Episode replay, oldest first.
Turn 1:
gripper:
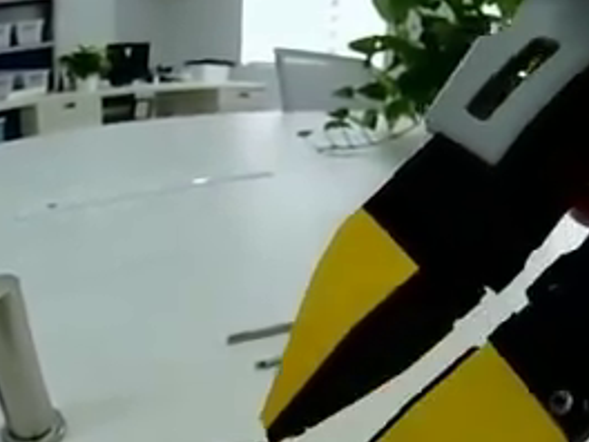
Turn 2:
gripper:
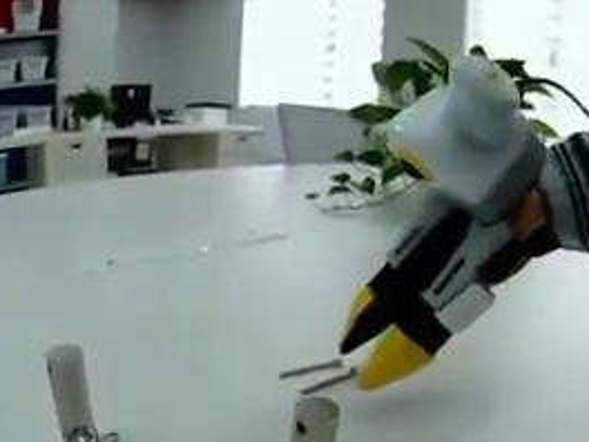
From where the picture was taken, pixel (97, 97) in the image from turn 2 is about 313.0 centimeters away.
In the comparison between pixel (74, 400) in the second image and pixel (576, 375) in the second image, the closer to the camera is pixel (74, 400) in the second image.
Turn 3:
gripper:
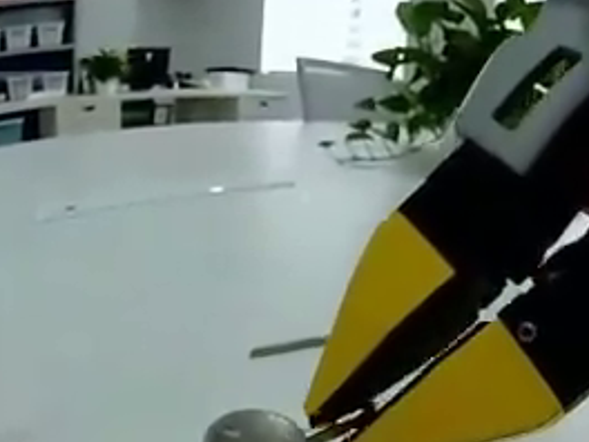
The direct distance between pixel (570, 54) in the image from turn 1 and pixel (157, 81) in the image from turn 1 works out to 388.1 centimeters.
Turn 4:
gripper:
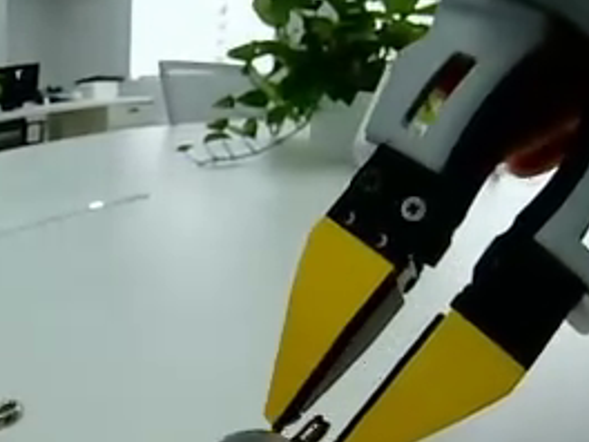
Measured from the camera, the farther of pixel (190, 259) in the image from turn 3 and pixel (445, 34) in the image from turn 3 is pixel (445, 34) in the image from turn 3.
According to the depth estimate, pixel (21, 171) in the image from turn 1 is 58.3 centimeters from the camera.
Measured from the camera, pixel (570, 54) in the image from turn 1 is 8.1 centimeters away.
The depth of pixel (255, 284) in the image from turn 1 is 28.4 centimeters.
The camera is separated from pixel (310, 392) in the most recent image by 10.1 centimeters.
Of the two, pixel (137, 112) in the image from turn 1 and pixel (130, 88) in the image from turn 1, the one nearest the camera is pixel (130, 88) in the image from turn 1.
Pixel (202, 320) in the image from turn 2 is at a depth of 39.5 centimeters.
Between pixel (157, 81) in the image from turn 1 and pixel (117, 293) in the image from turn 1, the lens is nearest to pixel (117, 293) in the image from turn 1.
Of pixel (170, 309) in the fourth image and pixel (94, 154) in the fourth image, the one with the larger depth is pixel (94, 154) in the fourth image.
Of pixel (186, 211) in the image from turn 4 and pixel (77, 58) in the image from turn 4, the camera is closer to pixel (186, 211) in the image from turn 4.
